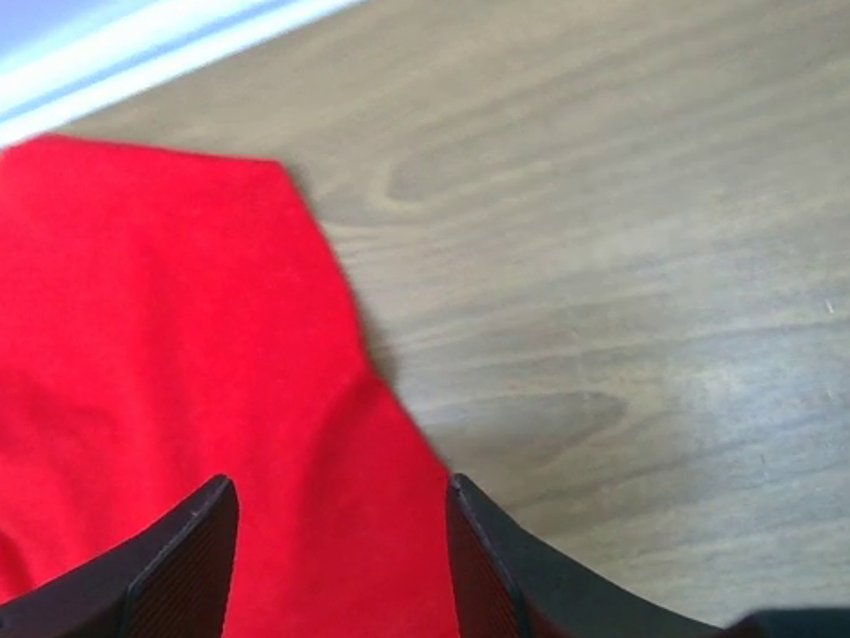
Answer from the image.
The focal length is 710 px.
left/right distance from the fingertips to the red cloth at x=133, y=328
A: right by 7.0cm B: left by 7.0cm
B
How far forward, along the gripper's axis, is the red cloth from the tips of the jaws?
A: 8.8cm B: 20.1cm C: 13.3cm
A
